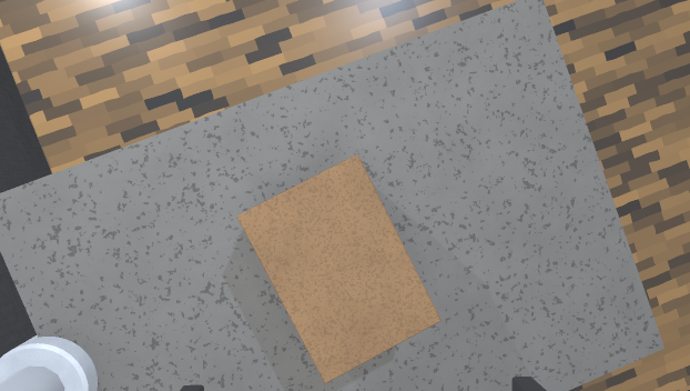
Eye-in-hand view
which one closer to camera, pixel [57, 87] or the box seen at [340, 268]?
=> Looks like the box seen at [340, 268].
Estimate the distance from the camera to pixel [358, 290].
=> It's roughly 32 cm from the lens.
Which is more close to camera, pixel [257, 168] or pixel [278, 267]?
=> It looks like pixel [278, 267] is nearer.
please estimate depth for pixel [499, 184]
=> 42 cm, roughly.
